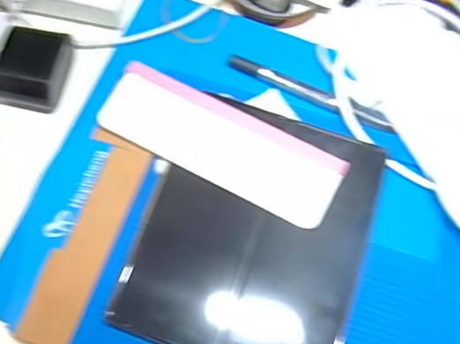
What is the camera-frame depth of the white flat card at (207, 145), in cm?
32.7
